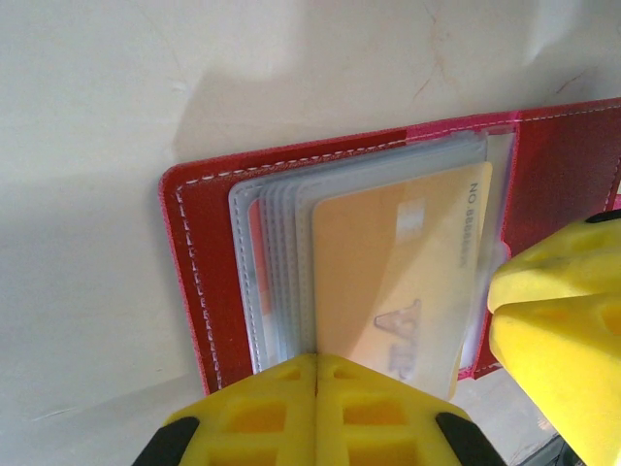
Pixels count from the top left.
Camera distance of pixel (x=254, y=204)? About 7 cm
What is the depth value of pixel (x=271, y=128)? About 8 cm
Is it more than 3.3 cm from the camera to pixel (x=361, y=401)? Yep
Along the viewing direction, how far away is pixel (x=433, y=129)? About 10 cm
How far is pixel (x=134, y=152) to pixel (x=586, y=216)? About 16 cm
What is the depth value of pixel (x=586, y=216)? About 15 cm
